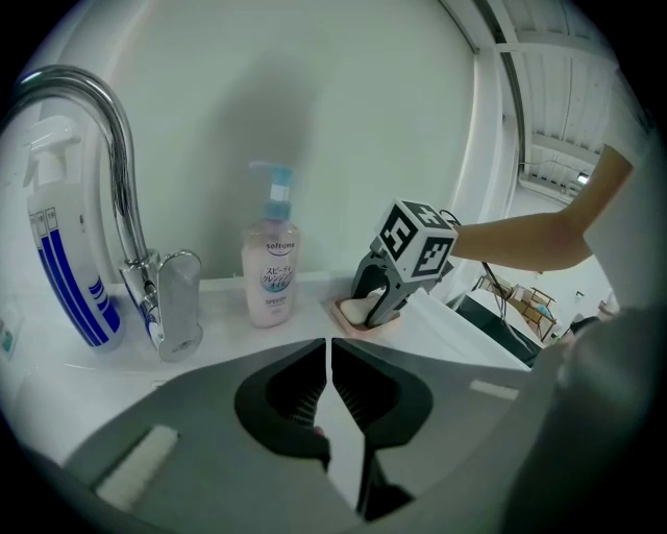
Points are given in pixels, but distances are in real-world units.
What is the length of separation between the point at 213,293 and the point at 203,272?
0.206 meters

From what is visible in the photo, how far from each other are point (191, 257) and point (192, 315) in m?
0.048

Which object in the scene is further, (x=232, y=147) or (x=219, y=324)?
(x=232, y=147)

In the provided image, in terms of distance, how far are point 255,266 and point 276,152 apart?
0.302 m

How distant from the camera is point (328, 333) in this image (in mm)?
218

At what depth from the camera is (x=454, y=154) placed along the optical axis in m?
0.664

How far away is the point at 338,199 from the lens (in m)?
0.443

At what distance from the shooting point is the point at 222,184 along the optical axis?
274 millimetres

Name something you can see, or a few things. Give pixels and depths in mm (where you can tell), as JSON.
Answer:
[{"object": "soap", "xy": [359, 310], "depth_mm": 266}, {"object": "blue-and-white bottle", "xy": [63, 261]}, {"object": "pink pump bottle", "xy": [272, 265], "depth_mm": 154}]

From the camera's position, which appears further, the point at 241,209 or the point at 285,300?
the point at 241,209

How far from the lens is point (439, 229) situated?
152 mm

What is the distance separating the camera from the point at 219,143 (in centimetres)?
23.1

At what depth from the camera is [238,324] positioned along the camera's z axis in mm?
182

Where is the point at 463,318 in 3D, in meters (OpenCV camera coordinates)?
(0.305, 0.122, 0.291)

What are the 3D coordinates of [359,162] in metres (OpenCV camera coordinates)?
(0.083, -0.311, 0.418)

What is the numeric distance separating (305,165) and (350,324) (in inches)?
14.67

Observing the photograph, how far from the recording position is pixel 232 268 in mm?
363

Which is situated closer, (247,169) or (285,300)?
(285,300)
